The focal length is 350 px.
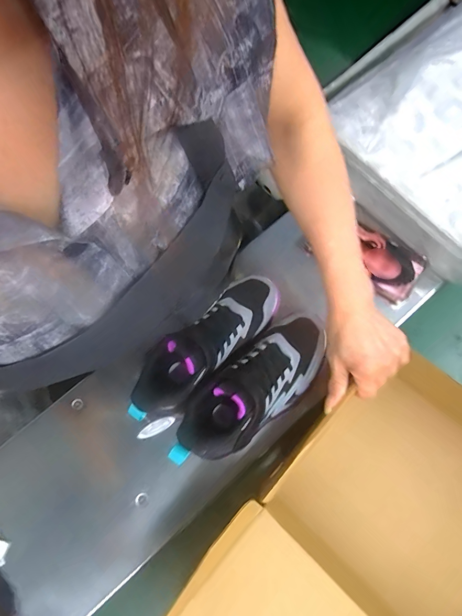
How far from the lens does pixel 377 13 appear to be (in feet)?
2.990

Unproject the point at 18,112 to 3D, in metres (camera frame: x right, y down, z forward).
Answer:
(-0.084, -0.077, 0.137)

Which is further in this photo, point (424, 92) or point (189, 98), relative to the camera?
point (424, 92)

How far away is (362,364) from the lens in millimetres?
351

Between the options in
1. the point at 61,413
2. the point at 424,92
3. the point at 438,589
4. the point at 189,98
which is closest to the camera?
the point at 189,98

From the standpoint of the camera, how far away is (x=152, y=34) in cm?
15.8

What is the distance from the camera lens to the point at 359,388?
1.221 feet

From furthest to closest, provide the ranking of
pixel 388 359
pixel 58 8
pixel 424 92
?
pixel 424 92, pixel 388 359, pixel 58 8

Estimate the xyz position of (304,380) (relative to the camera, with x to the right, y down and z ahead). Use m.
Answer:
(0.091, 0.089, 0.427)

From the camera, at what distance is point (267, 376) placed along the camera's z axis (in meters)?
0.393

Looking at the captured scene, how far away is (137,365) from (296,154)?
1.469 feet

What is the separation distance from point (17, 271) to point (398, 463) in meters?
0.481

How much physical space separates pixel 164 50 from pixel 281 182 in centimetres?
21.0

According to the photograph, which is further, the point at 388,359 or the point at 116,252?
the point at 388,359

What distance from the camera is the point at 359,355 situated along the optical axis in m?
0.353

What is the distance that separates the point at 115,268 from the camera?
215mm

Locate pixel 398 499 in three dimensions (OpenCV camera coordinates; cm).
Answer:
(21.6, 24.6, 44.6)

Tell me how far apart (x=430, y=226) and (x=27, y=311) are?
0.467 m

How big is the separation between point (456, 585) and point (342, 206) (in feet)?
1.502

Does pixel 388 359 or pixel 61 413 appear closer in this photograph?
pixel 388 359

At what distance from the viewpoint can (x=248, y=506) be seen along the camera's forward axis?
32.7 centimetres

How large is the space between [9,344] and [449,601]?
538 millimetres

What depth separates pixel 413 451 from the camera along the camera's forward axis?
1.458 feet
